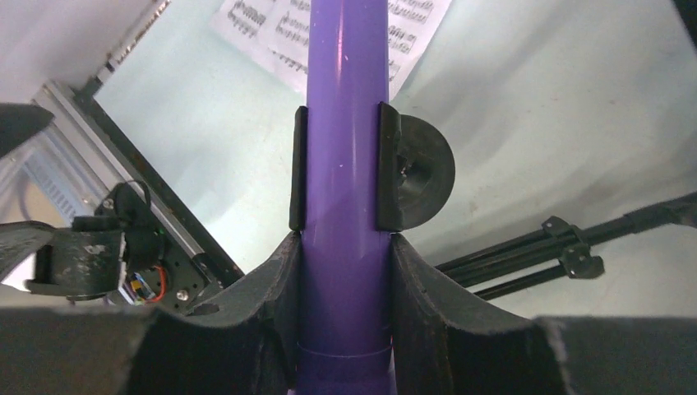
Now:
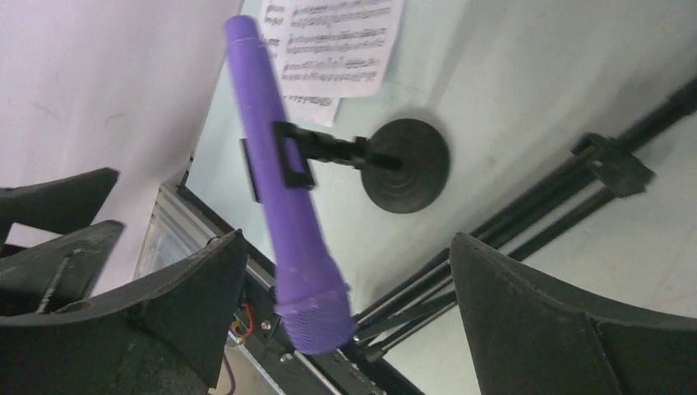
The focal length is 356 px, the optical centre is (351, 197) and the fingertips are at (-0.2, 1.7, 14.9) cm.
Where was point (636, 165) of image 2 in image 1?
[599, 262]
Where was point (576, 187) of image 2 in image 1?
[541, 258]
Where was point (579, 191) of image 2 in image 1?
[542, 262]
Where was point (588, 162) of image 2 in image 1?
[566, 247]
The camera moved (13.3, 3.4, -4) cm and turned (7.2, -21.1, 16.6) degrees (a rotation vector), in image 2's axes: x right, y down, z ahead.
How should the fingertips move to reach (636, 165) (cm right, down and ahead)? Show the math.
Same point in image 1: (599, 262)
Lens distortion: small
With the camera's turn undone = (599, 262) rotated by (-7.2, 21.1, -16.6) degrees = (912, 214)
Disparity in x = 912 - 636 = 276 px
Pixels from centre = 912 - 351 = 561 px
Depth = (focal length * move right - pixels from centre * move ahead) / disparity = (356 * 13.3 - 561 * (-4)) / 276 = (4734.8 - (-2244)) / 276 = 6978.8 / 276 = 25.3 cm
Right of the camera: about 20.6 cm
Down from the camera: about -2.3 cm
Offset = (right, down, depth) - fingertips = (20.6, -2.3, 25.3) - (-0.2, 1.7, 14.9) = (20.8, -4.0, 10.4) cm
If I closed now, would that point be between the fingertips? no
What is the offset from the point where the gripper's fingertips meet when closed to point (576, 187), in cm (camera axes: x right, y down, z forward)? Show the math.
Same point in image 1: (541, 258)
Lens distortion: small
With the camera's turn undone = (541, 258) rotated by (-7.2, 21.1, -16.6) degrees = (794, 232)
Disparity in x = 794 - 576 = 218 px
Pixels from centre = 794 - 351 = 443 px
Depth = (focal length * move right - pixels from centre * move ahead) / disparity = (356 * 13.3 - 443 * (-4)) / 218 = (4734.8 - (-1772)) / 218 = 6506.8 / 218 = 29.8 cm
Right of the camera: about 19.1 cm
Down from the camera: about -0.9 cm
Offset = (right, down, depth) - fingertips = (19.1, -0.9, 29.8) - (-0.2, 1.7, 14.9) = (19.3, -2.6, 14.9) cm
If I closed now, would that point be between the fingertips? no
